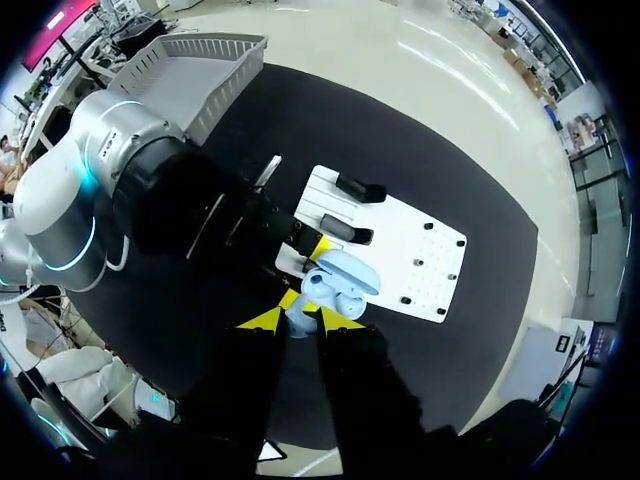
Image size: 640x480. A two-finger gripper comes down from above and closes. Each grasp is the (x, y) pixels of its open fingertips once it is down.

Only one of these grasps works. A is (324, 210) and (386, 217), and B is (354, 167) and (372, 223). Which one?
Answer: B

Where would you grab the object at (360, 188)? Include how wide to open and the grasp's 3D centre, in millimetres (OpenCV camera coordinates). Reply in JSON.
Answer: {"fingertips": [[353, 207], [360, 177]], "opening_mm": 47, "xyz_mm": [68, -57, 286]}

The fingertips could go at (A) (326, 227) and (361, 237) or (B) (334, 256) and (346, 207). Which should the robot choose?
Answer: B

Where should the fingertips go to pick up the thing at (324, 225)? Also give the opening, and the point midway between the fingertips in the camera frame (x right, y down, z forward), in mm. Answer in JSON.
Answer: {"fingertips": [[336, 246], [347, 217]], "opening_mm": 42, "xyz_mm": [45, -2, 279]}

